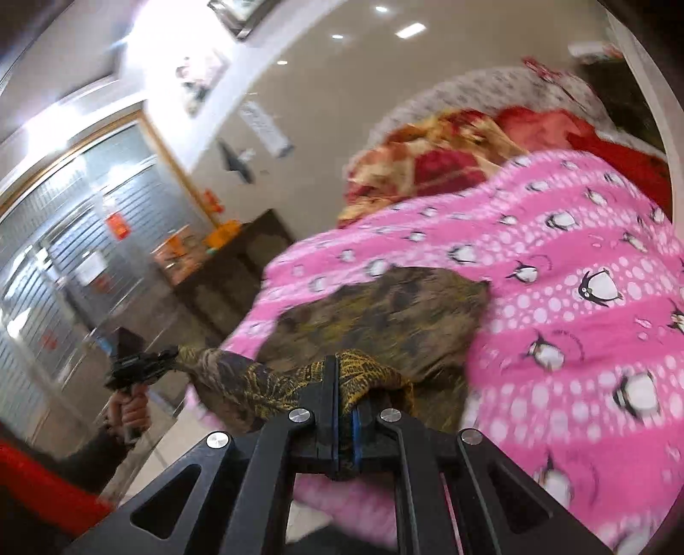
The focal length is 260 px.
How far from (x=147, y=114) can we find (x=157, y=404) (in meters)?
3.150

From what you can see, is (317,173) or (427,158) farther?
(317,173)

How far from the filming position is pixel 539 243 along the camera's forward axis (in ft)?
0.972

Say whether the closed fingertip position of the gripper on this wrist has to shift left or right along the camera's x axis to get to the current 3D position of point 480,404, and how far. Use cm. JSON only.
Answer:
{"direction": "right", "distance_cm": 14.1}

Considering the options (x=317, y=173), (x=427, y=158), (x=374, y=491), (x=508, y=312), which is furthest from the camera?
(x=317, y=173)

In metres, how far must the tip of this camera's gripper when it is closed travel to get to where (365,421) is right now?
0.054

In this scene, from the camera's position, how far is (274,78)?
1.275 meters

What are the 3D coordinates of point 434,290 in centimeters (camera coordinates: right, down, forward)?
(15.0, -0.6, 38.8)

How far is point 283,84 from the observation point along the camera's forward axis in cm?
129.5

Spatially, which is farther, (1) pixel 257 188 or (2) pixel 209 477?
(1) pixel 257 188

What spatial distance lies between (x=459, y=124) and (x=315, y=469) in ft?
3.539

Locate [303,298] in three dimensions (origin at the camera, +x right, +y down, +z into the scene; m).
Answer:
(-0.091, 0.012, 0.701)

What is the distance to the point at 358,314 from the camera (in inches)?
18.43

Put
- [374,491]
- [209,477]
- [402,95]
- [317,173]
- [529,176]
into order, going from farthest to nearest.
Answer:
[317,173] → [402,95] → [529,176] → [374,491] → [209,477]

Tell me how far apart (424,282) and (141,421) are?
1.890 feet

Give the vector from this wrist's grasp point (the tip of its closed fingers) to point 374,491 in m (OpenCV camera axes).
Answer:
(0.035, 0.156, 0.072)

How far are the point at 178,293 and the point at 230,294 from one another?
0.775m

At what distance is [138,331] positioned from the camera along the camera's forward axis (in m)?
1.903

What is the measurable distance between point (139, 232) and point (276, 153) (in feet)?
5.168

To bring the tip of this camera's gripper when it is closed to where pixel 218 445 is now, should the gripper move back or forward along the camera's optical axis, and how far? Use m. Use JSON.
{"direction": "back", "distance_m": 0.070}

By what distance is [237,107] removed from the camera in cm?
154.9

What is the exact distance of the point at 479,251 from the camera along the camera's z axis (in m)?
0.396

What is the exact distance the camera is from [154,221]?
211.4 centimetres

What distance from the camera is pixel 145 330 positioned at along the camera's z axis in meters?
1.964

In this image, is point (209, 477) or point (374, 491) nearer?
point (209, 477)

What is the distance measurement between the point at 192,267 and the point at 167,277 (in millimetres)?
266

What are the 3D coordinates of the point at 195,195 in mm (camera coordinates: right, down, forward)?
(-1533, -1069, 2404)
